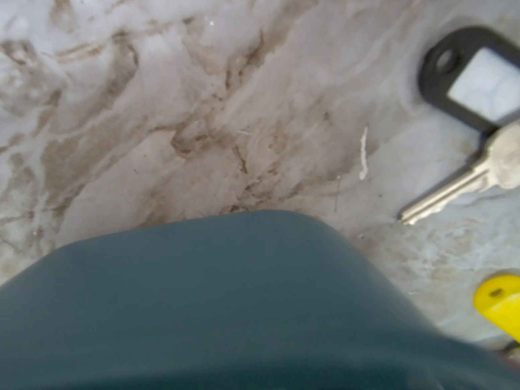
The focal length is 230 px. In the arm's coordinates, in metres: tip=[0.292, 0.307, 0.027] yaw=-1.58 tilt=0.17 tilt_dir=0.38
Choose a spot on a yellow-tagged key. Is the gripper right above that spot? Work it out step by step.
Yellow-tagged key: at (495, 302)
Spot straight below the gripper: (233, 297)
Gap right in the picture ≈ 0.115 m
Gap up in the picture ≈ 0.004 m
Picture right, in the arm's axes = (cos(yaw), sin(yaw)) = (cos(-1.58), sin(-1.58)) = (-0.009, -1.000)
Picture up, in the arm's axes = (-sin(yaw), cos(yaw)) = (1.000, -0.009)
Move = gap right · picture right + gap up · picture up = 0.115 · (-0.009, -1.000) + 0.004 · (1.000, -0.009) = (0.003, -0.115) m
Goal = tip + move = (0.292, 0.307) + (0.003, -0.115) = (0.295, 0.192) m
Distance to move = √(0.003² + (-0.115)²) = 0.115 m
Lined up (within 0.02 m)? 0.115 ≥ 0.02, so no
